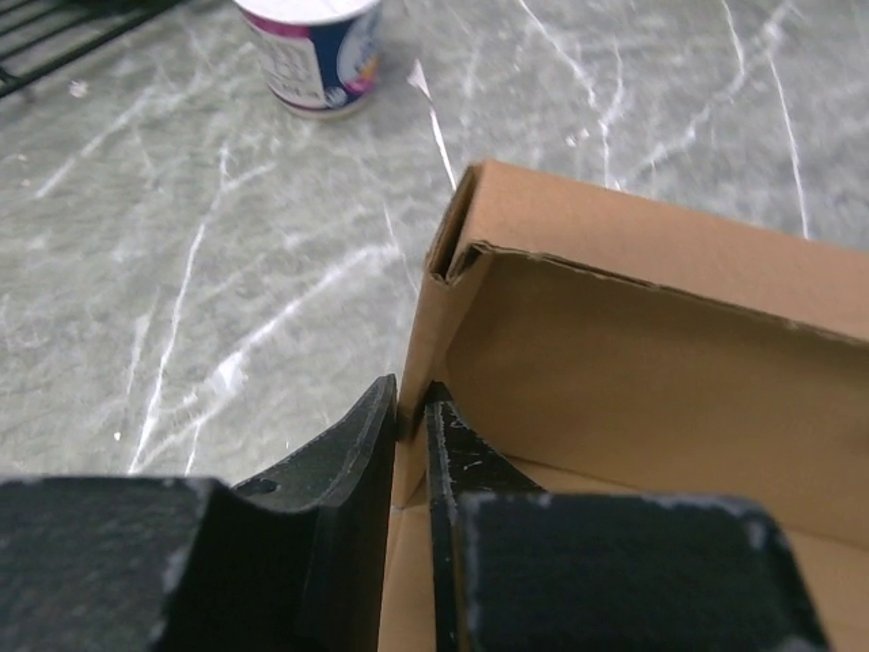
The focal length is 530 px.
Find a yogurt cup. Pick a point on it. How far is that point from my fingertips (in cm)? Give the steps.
Where the fingertips would meet: at (411, 392), depth ≈ 14.9 cm
Yogurt cup: at (318, 46), depth ≈ 22.6 cm
Forward = object depth - fingertip depth = 22.6 - 14.9 = 7.7 cm
Right of the fingertips ≈ -4.3 cm
Down from the fingertips ≈ -13.9 cm
Straight-line distance = √(forward² + right² + down²) = √(7.7² + (-4.3)² + (-13.9)²) = 16.5 cm
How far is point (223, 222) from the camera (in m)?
0.246
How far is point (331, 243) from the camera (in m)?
0.245
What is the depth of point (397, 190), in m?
0.260
